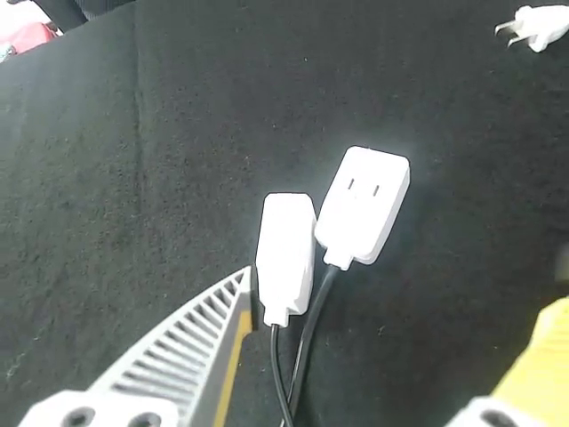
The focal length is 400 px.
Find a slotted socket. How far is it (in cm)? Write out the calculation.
Position in the image: (364, 202)
Opposite edges: (336, 266), (383, 152)
Size in pixels = √((383 − 336)² + (266 − 152)²) = 123 px
Real size ≈ 5.8 cm
Distance = focal length × real size / size in pixels = 400 × 5.8 / 123 = 18.9 cm
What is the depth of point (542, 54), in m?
0.22
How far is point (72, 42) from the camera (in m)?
0.37
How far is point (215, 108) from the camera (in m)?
0.27
